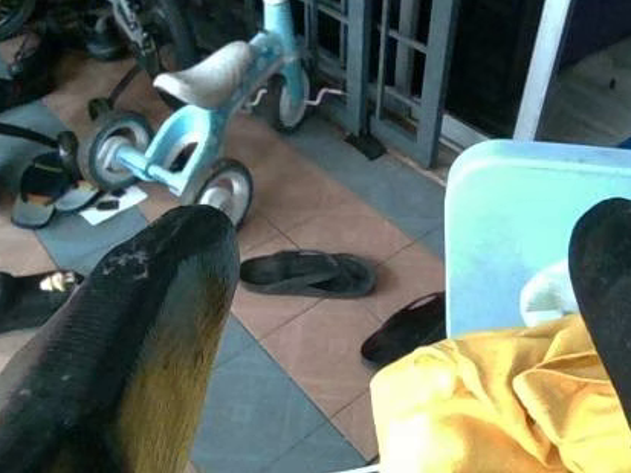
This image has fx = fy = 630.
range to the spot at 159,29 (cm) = 132.2
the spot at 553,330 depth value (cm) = 27.0
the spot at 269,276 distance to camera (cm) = 107.6
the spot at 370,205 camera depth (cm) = 120.5
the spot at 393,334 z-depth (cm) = 98.7
